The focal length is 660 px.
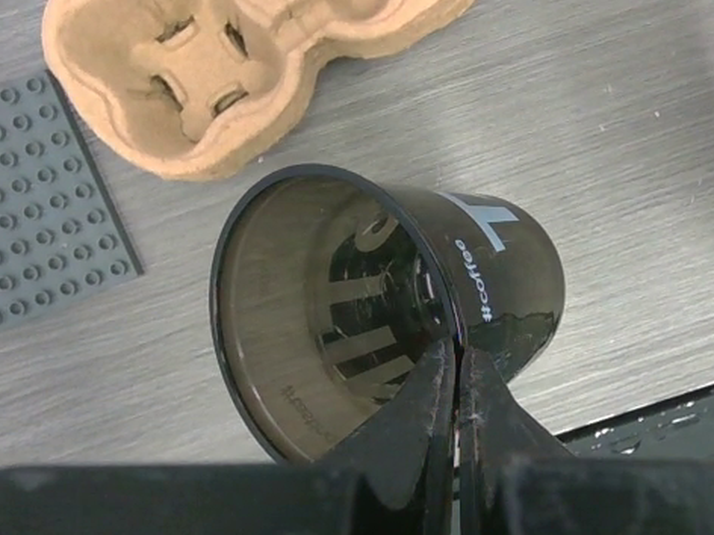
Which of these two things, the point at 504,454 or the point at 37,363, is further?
the point at 37,363

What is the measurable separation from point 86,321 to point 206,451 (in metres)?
0.107

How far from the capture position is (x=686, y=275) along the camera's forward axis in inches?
14.83

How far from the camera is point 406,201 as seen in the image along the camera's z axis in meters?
0.157

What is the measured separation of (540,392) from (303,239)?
0.251 meters

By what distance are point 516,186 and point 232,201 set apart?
17.0 cm

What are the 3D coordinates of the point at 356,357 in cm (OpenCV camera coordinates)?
(0.0, 2.8, 20.6)

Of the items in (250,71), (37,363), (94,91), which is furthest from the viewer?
(37,363)

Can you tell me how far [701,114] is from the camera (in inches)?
14.44

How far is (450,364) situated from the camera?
0.128m

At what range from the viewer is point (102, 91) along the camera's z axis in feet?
1.070

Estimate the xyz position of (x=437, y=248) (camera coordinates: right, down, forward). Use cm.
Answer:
(1.9, -0.4, 15.0)

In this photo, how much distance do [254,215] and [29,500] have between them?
0.479 feet

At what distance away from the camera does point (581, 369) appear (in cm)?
39.0

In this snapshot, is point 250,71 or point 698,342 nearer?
point 250,71

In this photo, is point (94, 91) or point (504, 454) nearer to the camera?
point (504, 454)

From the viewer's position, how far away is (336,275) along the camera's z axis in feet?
0.677

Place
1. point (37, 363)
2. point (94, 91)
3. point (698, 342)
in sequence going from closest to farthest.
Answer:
point (94, 91), point (698, 342), point (37, 363)

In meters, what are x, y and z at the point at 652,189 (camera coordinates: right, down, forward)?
(0.179, -0.048, 0.375)

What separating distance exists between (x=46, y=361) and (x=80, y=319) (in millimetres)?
35

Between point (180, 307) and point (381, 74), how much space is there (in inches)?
7.28

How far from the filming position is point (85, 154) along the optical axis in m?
0.408

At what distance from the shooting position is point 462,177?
15.30 inches
